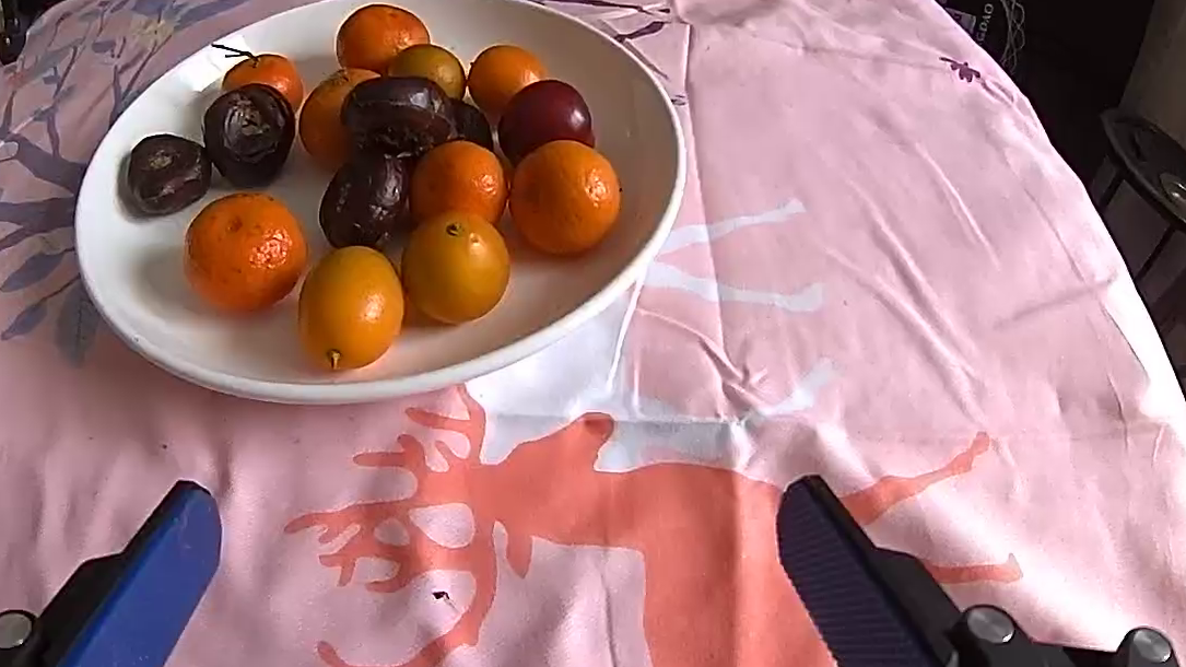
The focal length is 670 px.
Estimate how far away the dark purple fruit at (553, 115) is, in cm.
27.2
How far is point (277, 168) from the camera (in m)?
0.280
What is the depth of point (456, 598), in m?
0.180
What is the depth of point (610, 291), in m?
0.208
